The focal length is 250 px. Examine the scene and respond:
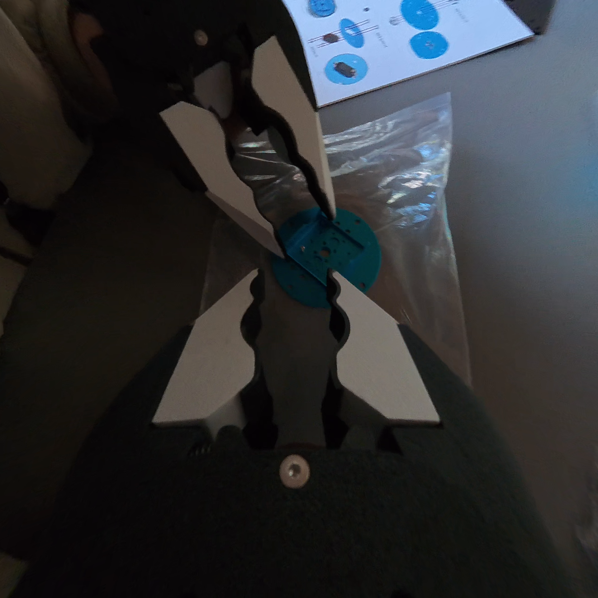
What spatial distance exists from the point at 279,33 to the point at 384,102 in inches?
5.05

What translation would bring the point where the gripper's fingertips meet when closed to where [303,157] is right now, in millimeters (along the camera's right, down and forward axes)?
(4, -72, 2)

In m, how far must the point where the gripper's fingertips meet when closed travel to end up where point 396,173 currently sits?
0.116

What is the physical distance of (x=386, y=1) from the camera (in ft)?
0.833

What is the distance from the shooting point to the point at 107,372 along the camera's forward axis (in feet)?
0.560

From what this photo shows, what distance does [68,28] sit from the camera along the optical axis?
0.160m

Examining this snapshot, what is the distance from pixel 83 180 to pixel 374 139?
250 mm

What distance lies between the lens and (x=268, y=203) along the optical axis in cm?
20.0

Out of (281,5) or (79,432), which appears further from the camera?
(79,432)

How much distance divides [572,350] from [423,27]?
310 mm

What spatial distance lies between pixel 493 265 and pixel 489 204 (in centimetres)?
4.9

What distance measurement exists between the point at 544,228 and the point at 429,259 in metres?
0.087

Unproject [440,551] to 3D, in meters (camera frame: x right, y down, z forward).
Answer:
(0.023, 0.040, 0.040)

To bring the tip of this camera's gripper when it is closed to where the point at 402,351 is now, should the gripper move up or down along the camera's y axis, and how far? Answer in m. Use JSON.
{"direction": "down", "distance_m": 0.032}

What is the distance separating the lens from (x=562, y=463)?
13.9 centimetres

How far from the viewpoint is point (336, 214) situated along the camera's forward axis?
0.630 feet

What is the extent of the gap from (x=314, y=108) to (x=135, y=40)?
0.090 meters

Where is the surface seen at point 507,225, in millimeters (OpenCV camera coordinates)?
(150, -53, 181)

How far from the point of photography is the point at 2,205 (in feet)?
0.597

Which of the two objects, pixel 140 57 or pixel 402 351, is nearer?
pixel 402 351

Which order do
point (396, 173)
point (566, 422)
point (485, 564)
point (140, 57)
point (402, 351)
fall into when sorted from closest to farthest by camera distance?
point (485, 564) → point (402, 351) → point (140, 57) → point (566, 422) → point (396, 173)

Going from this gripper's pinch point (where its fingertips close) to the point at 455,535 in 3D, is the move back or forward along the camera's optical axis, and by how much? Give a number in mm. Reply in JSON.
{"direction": "back", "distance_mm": 111}

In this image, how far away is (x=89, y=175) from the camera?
221mm

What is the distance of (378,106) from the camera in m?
0.221

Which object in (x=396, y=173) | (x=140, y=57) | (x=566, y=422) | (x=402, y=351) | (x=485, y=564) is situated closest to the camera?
(x=485, y=564)

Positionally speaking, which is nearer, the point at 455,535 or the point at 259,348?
the point at 455,535

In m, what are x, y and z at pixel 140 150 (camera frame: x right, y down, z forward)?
(-0.142, -0.133, 0.225)
